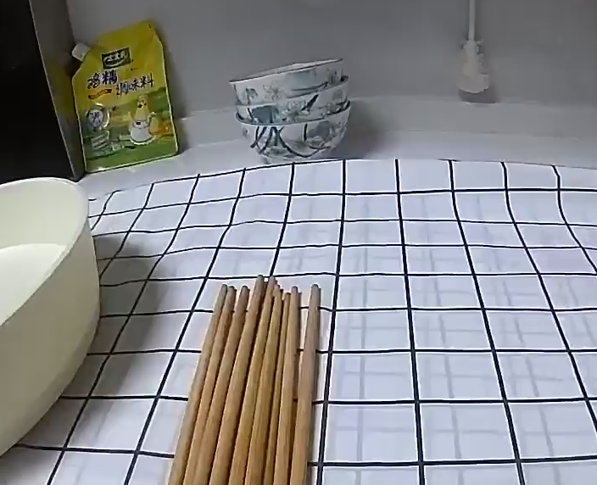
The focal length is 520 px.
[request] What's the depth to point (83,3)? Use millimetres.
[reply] That's 587 mm.
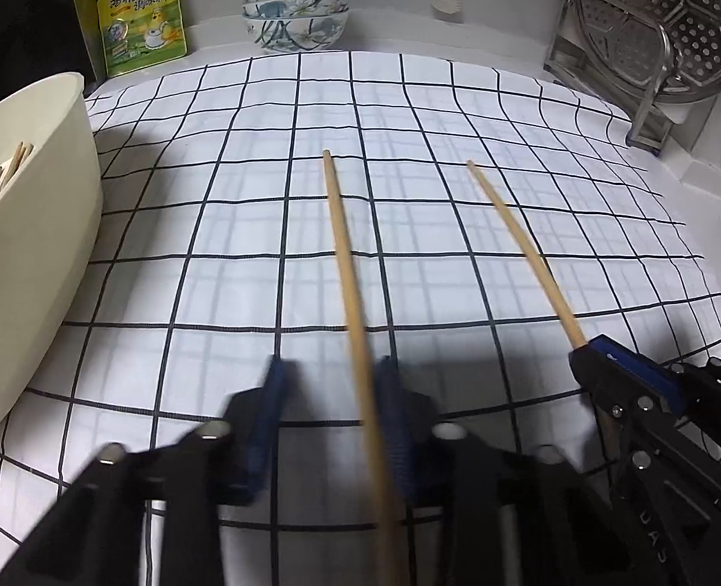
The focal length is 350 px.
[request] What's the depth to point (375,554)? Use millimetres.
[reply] That's 94 mm.
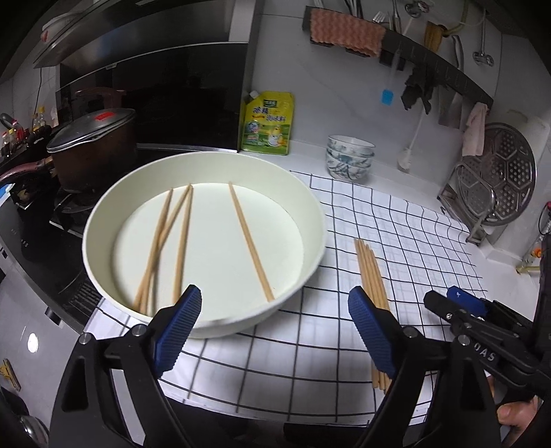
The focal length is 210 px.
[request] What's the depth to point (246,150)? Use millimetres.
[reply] That's 551 mm.
